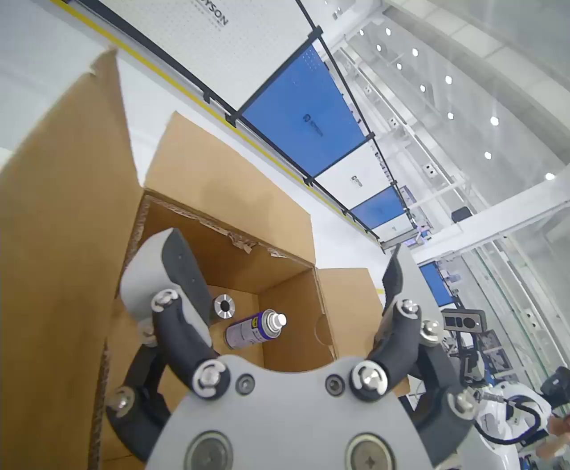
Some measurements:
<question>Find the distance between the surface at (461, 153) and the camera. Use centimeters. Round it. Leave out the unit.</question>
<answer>560</answer>
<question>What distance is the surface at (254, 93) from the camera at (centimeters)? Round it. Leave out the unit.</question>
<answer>212</answer>
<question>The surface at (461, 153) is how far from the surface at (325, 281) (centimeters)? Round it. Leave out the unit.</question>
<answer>733</answer>
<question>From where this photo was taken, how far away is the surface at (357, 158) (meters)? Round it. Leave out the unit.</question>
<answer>3.23</answer>
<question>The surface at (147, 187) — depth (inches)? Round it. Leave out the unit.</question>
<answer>8</answer>
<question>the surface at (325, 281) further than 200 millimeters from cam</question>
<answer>Yes</answer>
